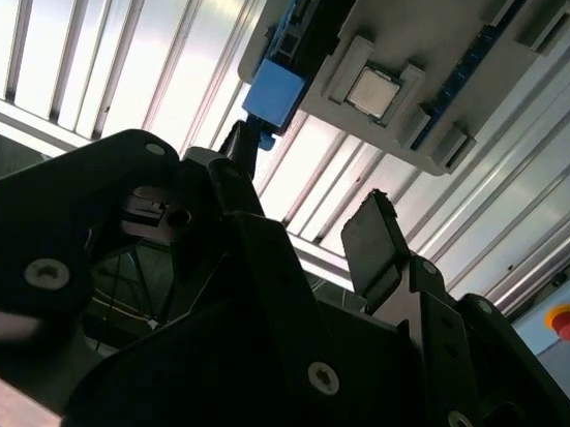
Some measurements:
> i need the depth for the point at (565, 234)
About 16.3 inches.
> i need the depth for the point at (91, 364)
About 2.5 inches.
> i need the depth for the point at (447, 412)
About 2.8 inches.
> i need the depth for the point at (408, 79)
About 12.7 inches.
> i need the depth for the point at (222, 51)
About 13.2 inches.
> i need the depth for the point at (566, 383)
About 19.2 inches.
